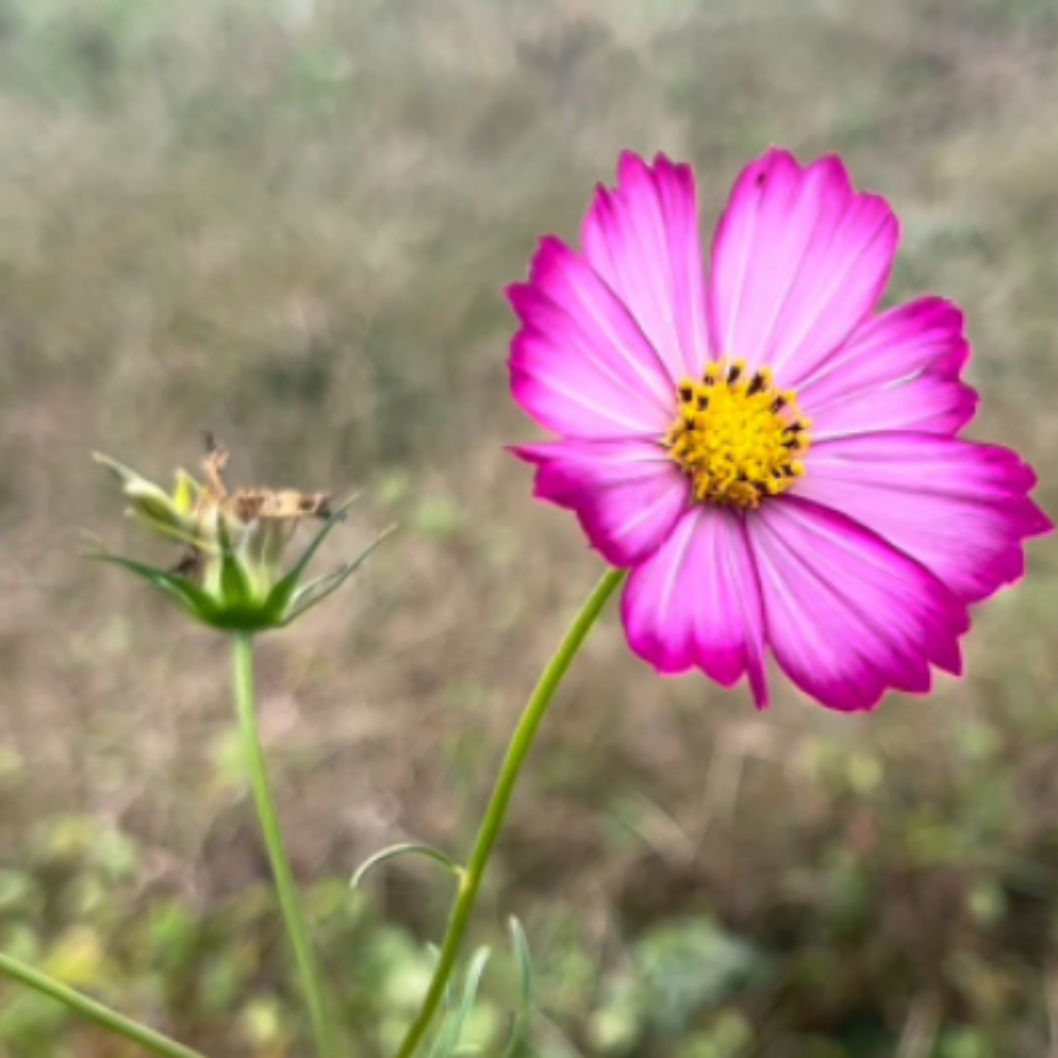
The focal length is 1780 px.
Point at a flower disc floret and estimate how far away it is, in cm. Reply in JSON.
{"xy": [738, 436], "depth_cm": 20.9}
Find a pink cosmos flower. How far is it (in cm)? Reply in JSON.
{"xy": [768, 434], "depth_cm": 21.1}
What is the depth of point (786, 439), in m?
0.211
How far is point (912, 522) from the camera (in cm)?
20.3
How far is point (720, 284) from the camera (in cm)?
21.6
